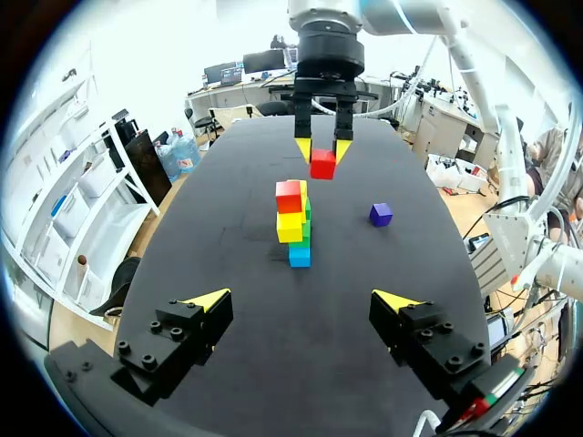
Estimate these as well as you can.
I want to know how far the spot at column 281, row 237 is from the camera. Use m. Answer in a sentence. From the lens, the spot at column 281, row 237 is about 0.24 m away.
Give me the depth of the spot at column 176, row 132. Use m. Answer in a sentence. Looking through the camera, the spot at column 176, row 132 is about 1.62 m away.
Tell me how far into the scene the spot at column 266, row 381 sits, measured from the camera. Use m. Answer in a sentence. The distance between the camera and the spot at column 266, row 381 comes out to 0.18 m.
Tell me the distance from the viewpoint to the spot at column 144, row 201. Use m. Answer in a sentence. The camera is separated from the spot at column 144, row 201 by 1.30 m.
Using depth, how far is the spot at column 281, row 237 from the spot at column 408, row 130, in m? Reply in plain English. Straight-line distance, the spot at column 281, row 237 to the spot at column 408, row 130: 2.85 m.
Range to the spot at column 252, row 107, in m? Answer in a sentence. The estimated depth of the spot at column 252, row 107 from the camera is 1.36 m.
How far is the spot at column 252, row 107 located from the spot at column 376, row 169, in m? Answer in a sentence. The segment joining the spot at column 252, row 107 and the spot at column 376, row 169 has a length of 1.36 m.
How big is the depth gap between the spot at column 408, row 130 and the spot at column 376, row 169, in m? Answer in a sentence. The spot at column 408, row 130 is more remote from the camera than the spot at column 376, row 169 by 1.75 m.
